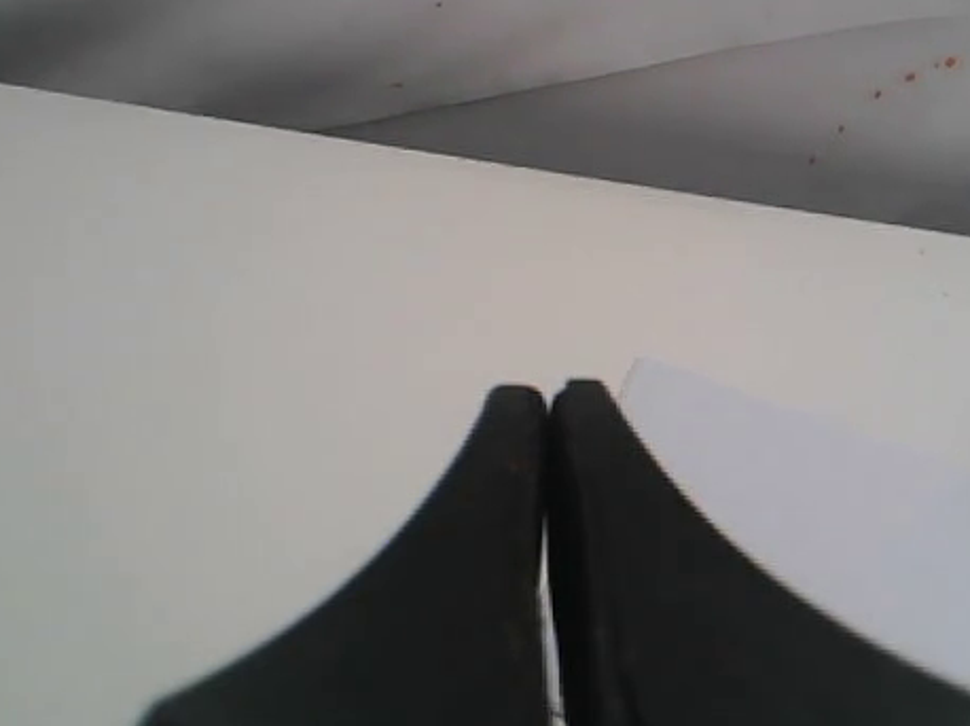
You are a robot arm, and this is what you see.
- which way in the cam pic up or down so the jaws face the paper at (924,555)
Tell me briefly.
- The answer is down.
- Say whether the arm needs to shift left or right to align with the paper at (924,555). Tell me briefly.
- That's right.
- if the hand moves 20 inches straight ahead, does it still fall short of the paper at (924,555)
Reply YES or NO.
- NO
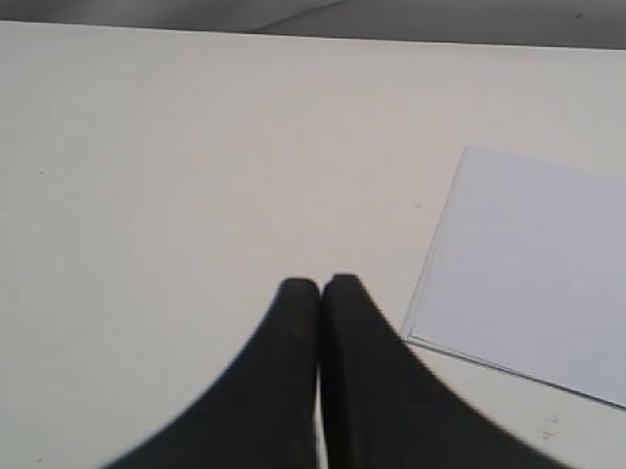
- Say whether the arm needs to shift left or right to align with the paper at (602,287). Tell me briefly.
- That's right.
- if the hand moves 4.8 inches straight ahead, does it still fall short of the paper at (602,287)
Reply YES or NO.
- YES
